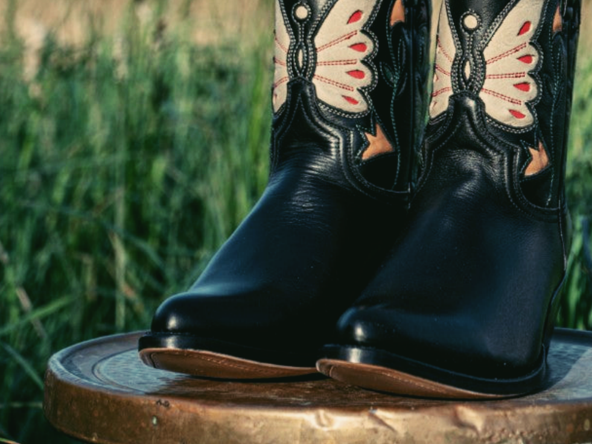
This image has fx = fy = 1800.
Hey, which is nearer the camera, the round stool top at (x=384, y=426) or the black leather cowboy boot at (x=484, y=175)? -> round stool top
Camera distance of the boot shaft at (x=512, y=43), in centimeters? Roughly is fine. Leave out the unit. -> 97
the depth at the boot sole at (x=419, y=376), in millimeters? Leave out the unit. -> 853
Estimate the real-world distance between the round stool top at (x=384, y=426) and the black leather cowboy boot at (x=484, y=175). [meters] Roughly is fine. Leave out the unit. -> 0.18
